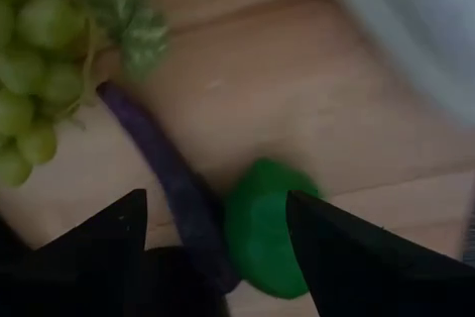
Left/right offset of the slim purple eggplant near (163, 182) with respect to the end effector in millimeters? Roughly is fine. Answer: Left 28 millimetres
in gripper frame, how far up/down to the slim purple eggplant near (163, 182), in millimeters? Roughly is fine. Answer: Down 36 millimetres
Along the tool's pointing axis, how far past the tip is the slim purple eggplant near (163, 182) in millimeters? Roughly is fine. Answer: 93 millimetres
